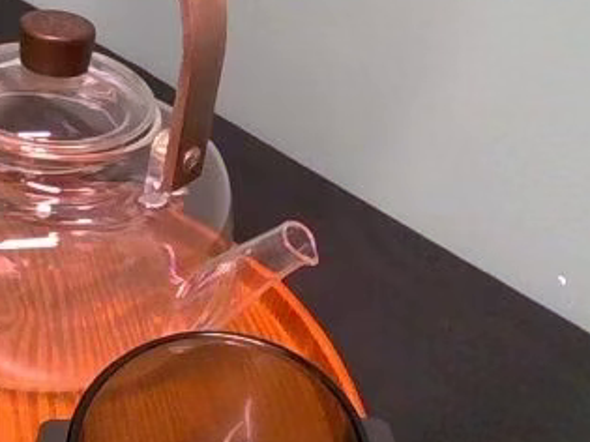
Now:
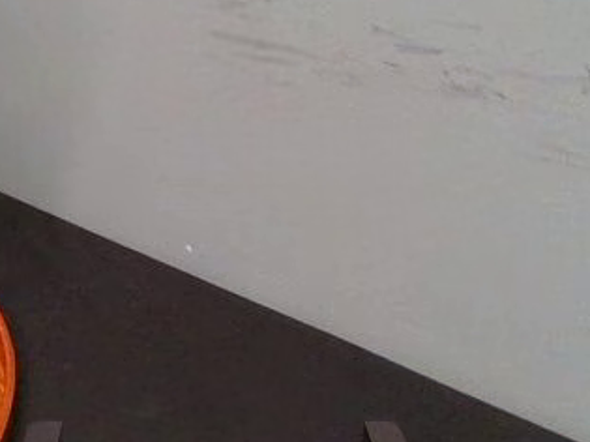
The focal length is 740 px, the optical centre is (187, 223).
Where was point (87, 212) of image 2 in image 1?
[413, 206]
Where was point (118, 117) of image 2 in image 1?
[493, 90]
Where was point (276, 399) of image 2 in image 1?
out of view
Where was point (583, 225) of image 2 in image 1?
out of view
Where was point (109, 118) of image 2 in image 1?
[477, 90]
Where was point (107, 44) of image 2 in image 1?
out of view
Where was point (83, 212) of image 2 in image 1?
[407, 206]
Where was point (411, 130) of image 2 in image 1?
out of view
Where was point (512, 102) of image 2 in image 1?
out of view
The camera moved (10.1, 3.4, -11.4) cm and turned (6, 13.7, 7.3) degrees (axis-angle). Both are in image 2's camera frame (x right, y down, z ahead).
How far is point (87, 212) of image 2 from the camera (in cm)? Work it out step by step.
Same point in image 1: (413, 206)
Lens distortion: small
Without the rotation = (413, 206) rotated by (-6, -13.7, -7.3) degrees = (231, 266)
Shift in x = 231 − 87 = 144 px
Pixels from centre = 231 − 187 = 44 px
Depth = (focal length × move right − pixels from centre × move ahead) / shift = (740 × 10.1 − 44 × (-11.4)) / 144 = (7474 − (-501.6)) / 144 = 7975.6 / 144 = 55.4 cm
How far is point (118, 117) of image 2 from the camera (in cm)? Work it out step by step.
Same point in image 1: (493, 90)
Lens distortion: small
Without the rotation = (493, 90) rotated by (-6, -13.7, -7.3) degrees = (286, 151)
Shift in x = 286 − 118 = 168 px
Pixels from centre = 286 − 187 = 99 px
Depth = (focal length × move right − pixels from centre × move ahead) / shift = (740 × 10.1 − 99 × (-11.4)) / 168 = (7474 − (-1128.6)) / 168 = 8602.6 / 168 = 51.2 cm
